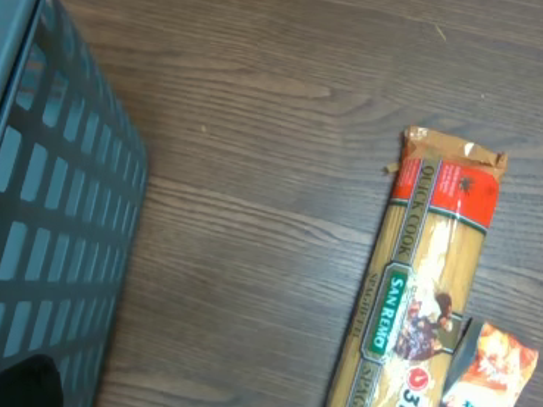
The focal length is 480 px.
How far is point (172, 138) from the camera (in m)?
0.43
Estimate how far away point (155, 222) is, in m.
0.42
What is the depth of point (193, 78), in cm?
44.3
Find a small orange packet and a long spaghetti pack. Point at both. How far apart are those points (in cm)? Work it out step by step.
Small orange packet: pixel (492, 368), depth ~ 37.1 cm
Long spaghetti pack: pixel (403, 332), depth ~ 37.1 cm
Offset in the image plane ~ 7.5 cm
Depth offset = 37.1 - 37.1 = 0.0 cm
Distance = sqrt(offset in the image plane**2 + depth offset**2) = sqrt(7.5**2 + 0.0**2) = 7.5 cm
